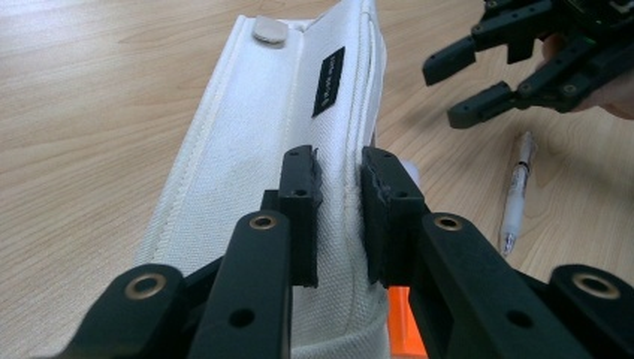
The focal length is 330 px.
Input: In three-dimensional space, how far apart are the spot at pixel (184, 189) and the spot at pixel (265, 201)? Report lengths in centimeters.
Output: 9.5 centimeters
Input: The spot at pixel (259, 278) and the spot at pixel (220, 154): which of them is farther from the lens?
Output: the spot at pixel (220, 154)
Input: Give me the depth of the spot at pixel (184, 189). Report lengths in centimeters.
Output: 17.4 centimeters
Input: Taking depth into account, what's the distance between the spot at pixel (413, 184) and the spot at pixel (516, 115)? Report lengths in centimeters.
Output: 30.0 centimeters
Input: Report the depth value at the spot at pixel (516, 115). Report lengths in centimeters.
Output: 32.4 centimeters
